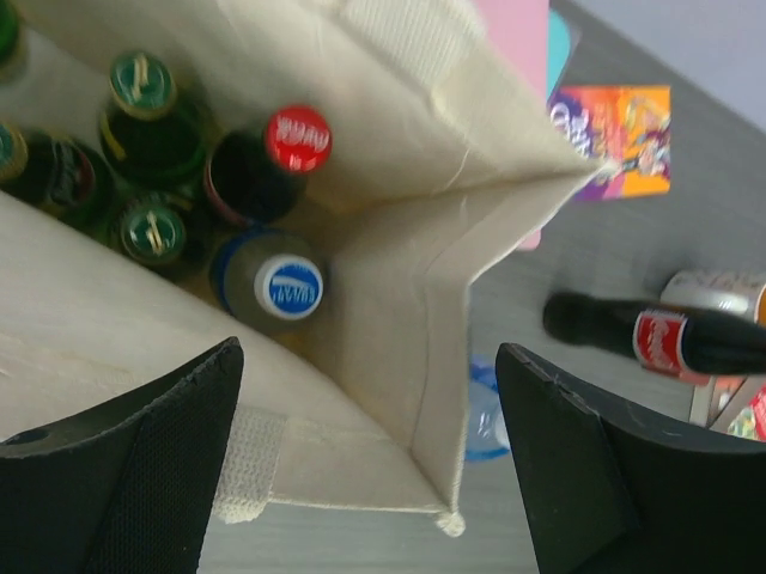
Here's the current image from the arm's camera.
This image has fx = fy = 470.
[request] is the blue-capped bottle at pixel (267, 274) left or right of the limp canvas bag at pixel (450, 166) in this picture?
[reply] left
[request] From the camera's viewpoint, does the limp canvas bag at pixel (450, 166) sit closer or farther than the dark cola bottle at pixel (674, 340)?
[reply] closer
[request] Keeping the red cap at pixel (299, 136) where it is, which way must the dark cola bottle at pixel (674, 340) be moved to reach it, right or left?
[reply] left
[request] Does the blue-capped bottle at pixel (267, 274) have to move farther from or closer to the camera to get to the dark cola bottle at pixel (674, 340)?
[reply] farther
[request] quick one: in the image, would the red cap at pixel (299, 136) go down or up to get to the dark cola bottle at pixel (674, 340)?
[reply] down
[request] Measured from the camera, is the dark cola bottle at pixel (674, 340) farther or closer than the red cap at pixel (299, 136)?
[reply] farther
[request] The limp canvas bag at pixel (450, 166) is the goal: which vertical direction on screen gets the blue-capped bottle at pixel (267, 274) there?
[reply] up
